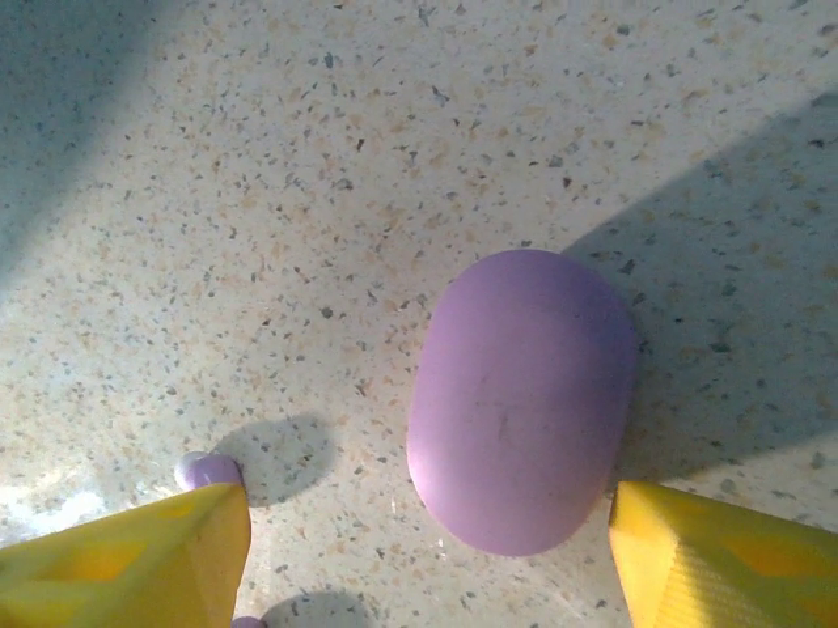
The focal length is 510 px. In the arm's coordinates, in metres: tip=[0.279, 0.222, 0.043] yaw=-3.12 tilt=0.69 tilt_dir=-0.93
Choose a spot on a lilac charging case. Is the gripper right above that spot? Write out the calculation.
Lilac charging case: pixel (523, 399)
Spot straight below the gripper: (443, 500)
Error right in the picture: about 0.015 m
Error up in the picture: about 0.020 m
Picture right, in the arm's axes = (cos(yaw), sin(yaw)) = (cos(-3.12), sin(-3.12)) = (-1.000, -0.022)
Picture up, in the arm's axes = (-sin(yaw), cos(yaw)) = (0.022, -1.000)
Move = error right * picture right + error up * picture up = 0.015 * (-1.000, -0.022) + 0.020 * (0.022, -1.000) = (-0.015, -0.020) m
Target = tip + move = (0.279, 0.222) + (-0.015, -0.020) = (0.264, 0.202) m
Length of the move = sqrt((-0.015)^2 + (-0.020)^2) = 0.025 m
Lined up (within 0.02 m)? 0.025 >= 0.02, so no
